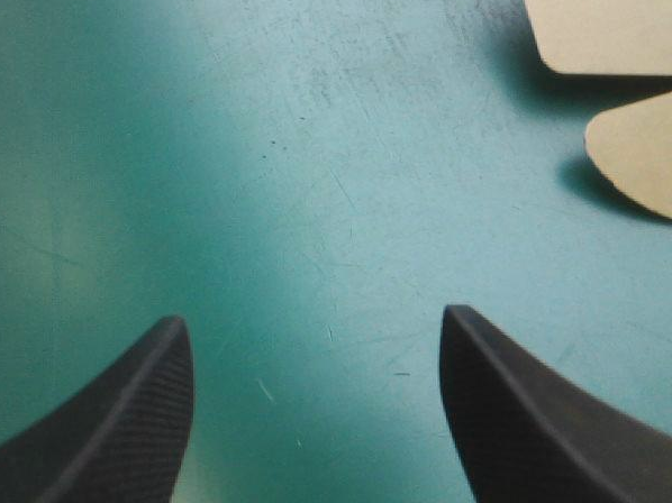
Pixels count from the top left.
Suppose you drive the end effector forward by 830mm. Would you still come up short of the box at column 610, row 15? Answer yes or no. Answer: no
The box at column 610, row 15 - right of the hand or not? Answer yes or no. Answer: yes
